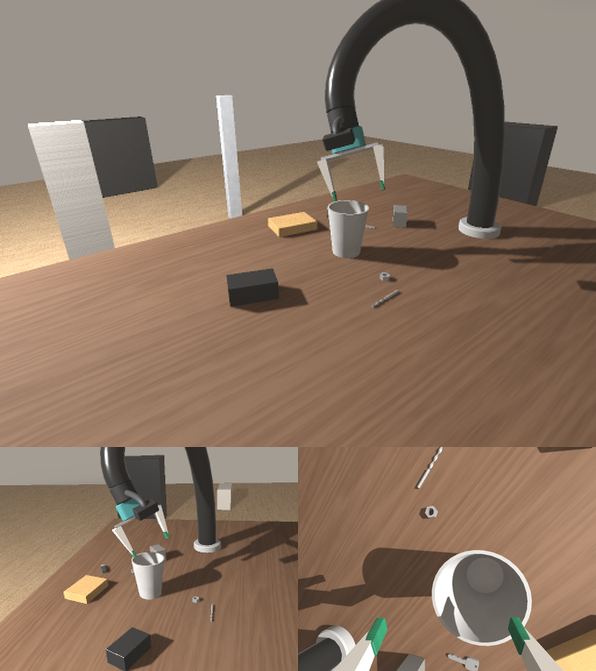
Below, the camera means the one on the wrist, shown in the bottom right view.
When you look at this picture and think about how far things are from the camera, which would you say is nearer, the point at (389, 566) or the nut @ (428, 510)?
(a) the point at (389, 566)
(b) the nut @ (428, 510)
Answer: (b) the nut @ (428, 510)
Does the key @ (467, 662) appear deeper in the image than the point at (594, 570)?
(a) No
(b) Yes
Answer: (b) Yes
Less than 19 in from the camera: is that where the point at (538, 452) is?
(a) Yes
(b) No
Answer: (a) Yes
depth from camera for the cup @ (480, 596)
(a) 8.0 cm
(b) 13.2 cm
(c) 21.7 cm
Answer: (c) 21.7 cm
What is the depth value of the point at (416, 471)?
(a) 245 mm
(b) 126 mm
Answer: (a) 245 mm
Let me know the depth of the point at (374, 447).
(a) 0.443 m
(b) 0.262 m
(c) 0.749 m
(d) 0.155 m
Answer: (b) 0.262 m
